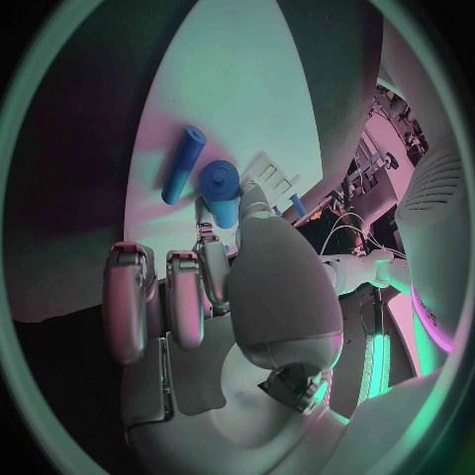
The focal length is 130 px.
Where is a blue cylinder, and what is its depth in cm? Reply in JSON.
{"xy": [193, 141], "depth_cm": 6.5}
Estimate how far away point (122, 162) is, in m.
0.064
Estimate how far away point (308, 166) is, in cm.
20.3
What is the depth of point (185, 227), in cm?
16.9
